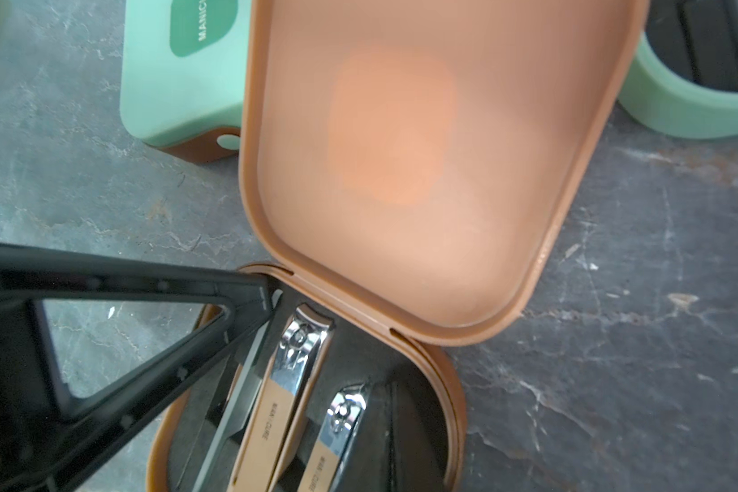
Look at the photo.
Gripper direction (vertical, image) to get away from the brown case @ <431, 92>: down.
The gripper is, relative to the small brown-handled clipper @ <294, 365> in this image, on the right.
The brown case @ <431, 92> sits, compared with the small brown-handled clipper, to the right in the photo.
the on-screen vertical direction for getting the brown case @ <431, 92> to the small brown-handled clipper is down
